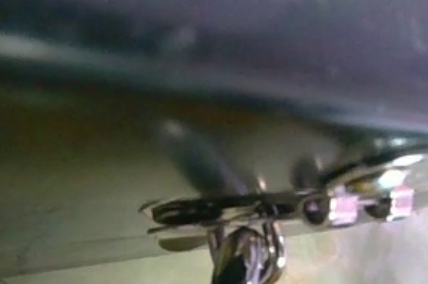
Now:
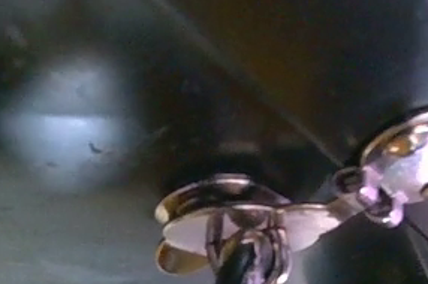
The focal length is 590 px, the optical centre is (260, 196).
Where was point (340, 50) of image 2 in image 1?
moved
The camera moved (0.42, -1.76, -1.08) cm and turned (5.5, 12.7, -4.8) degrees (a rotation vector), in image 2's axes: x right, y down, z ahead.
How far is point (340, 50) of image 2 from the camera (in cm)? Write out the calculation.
Same point in image 1: it moved, so can't triangulate
Estimated depth ~ 5.7 cm
